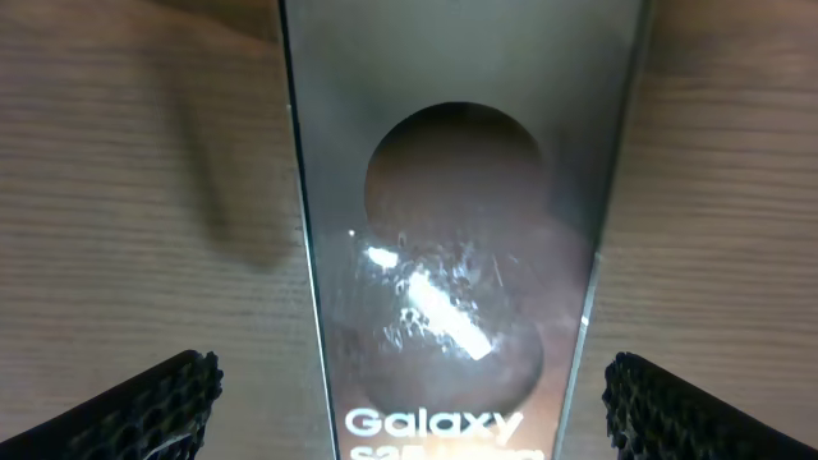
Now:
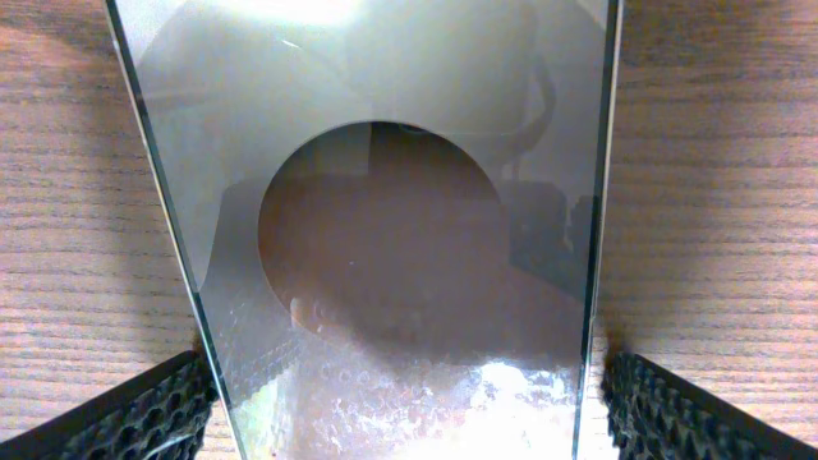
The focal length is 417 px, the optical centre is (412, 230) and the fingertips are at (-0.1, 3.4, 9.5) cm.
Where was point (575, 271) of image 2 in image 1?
[585, 221]
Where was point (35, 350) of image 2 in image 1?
[158, 268]
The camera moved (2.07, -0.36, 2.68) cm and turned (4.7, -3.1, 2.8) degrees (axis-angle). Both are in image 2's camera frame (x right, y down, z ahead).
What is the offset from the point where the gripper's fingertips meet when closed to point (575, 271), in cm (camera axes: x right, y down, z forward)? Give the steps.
Match in image 1: (585, 221)
Lens distortion: small
Corrected for the turn = (585, 221) rotated by (-4.7, 3.1, -2.8) degrees = (612, 246)
Parallax in x = 612 - 575 = 37 px
Pixels from centre = 612 - 412 = 200 px
Depth = (focal length * move right - pixels from centre * move ahead) / parallax = (417 * 2.07 - 200 * 2.68) / 37 = (863.19 - 536) / 37 = 327.19 / 37 = 8.8 cm
Right of the camera = (x - centre x) * depth / focal length = (575 - 412) * 8.8 / 417 = 3.4 cm
Down from the camera = (y - centre y) * depth / focal length = (271 - 230) * 8.8 / 417 = 0.9 cm
Offset = (right, down, depth) - fingertips = (3.4, 0.9, 8.8) - (-0.1, 3.4, 9.5) = (3.5, -2.5, -0.7) cm
Would closing now pinch that exact spot? no
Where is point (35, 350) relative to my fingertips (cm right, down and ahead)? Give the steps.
Match in image 1: (158, 268)
Lens distortion: small
Corrected for the turn = (158, 268) rotated by (-4.7, 3.1, -2.8) degrees = (188, 313)
Parallax in x = 188 - 35 = 153 px
Pixels from centre = 188 - 412 = -224 px
Depth = (focal length * move right - pixels from centre * move ahead) / parallax = (417 * 2.07 - (-224) * 2.68) / 153 = (863.19 - (-600.32)) / 153 = 1463.51 / 153 = 9.6 cm
Right of the camera ~ -8.9 cm
Down from the camera ~ 2.8 cm
Offset = (right, down, depth) - fingertips = (-8.9, 2.8, 9.6) - (-0.1, 3.4, 9.5) = (-8.8, -0.6, 0.1) cm
Would closing now pinch that exact spot? no
